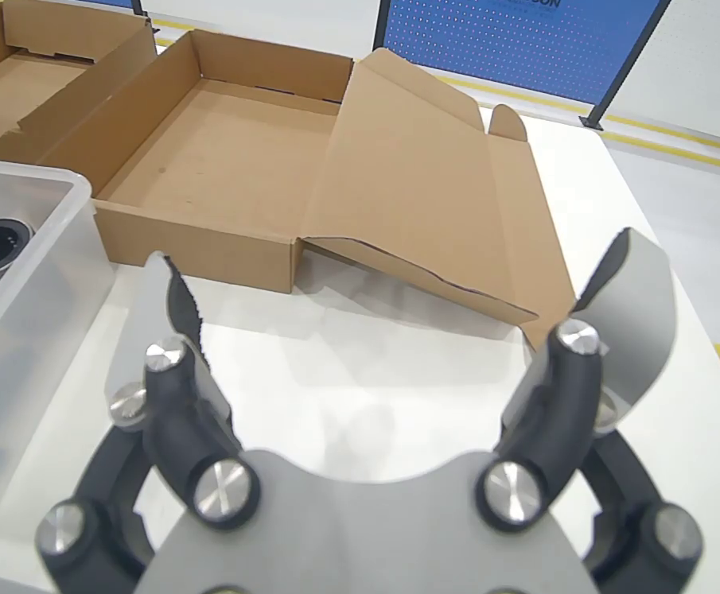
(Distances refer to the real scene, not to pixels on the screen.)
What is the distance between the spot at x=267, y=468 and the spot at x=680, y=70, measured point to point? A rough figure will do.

296 centimetres.

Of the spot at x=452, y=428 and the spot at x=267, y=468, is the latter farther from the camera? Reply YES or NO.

NO.

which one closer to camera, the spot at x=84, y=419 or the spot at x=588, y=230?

The spot at x=84, y=419.

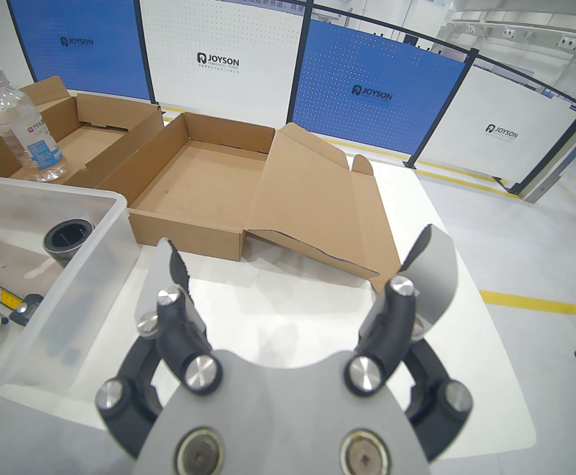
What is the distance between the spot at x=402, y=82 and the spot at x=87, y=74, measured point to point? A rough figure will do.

325 centimetres.

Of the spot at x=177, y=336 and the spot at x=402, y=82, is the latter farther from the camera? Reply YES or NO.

YES.

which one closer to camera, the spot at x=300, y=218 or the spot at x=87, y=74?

The spot at x=300, y=218.

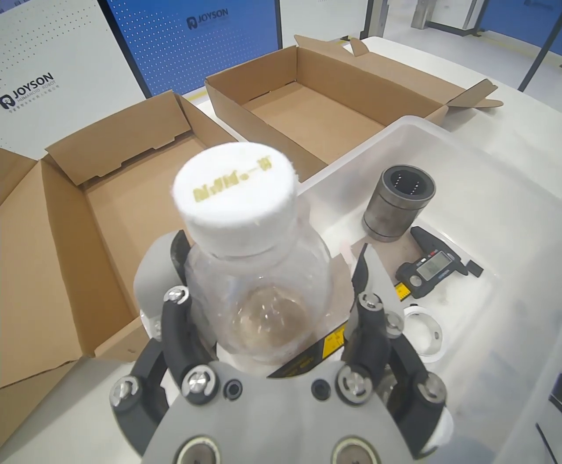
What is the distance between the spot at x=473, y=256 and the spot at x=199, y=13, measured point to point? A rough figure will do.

250 centimetres.

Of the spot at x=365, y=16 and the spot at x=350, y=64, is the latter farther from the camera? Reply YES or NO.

NO.

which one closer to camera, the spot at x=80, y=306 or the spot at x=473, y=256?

The spot at x=80, y=306.

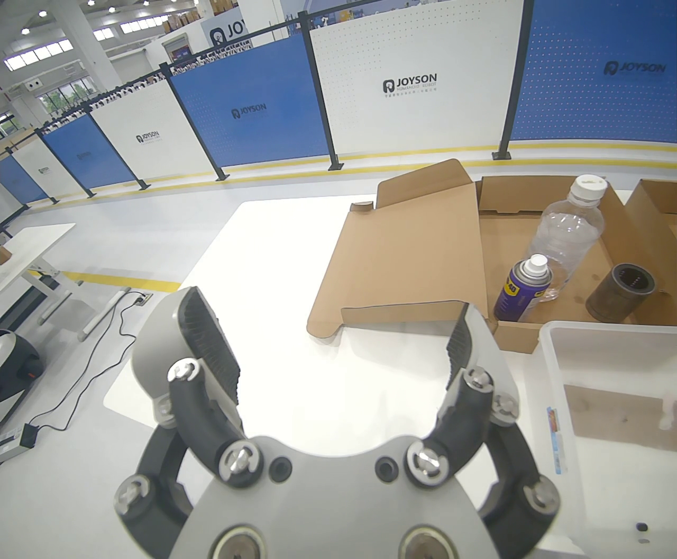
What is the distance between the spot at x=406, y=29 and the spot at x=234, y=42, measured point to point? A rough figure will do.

139 centimetres.

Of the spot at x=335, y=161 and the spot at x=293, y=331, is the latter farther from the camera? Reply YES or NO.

NO.

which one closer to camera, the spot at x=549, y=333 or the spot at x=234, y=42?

The spot at x=549, y=333.

